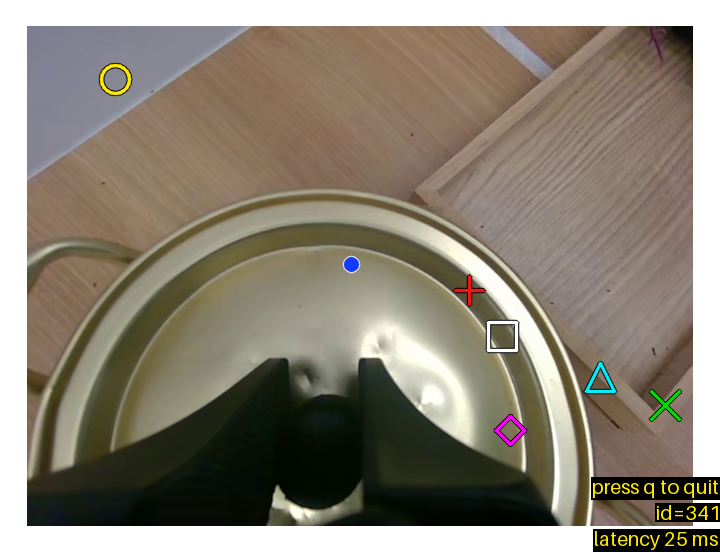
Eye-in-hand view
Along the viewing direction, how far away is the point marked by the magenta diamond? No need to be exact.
5 inches
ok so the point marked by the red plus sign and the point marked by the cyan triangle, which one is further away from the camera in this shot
the point marked by the cyan triangle
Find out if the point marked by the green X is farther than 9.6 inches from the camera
no
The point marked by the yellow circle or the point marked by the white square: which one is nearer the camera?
the point marked by the white square
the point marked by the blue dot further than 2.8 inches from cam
yes
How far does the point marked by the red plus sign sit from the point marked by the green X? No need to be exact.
5 inches
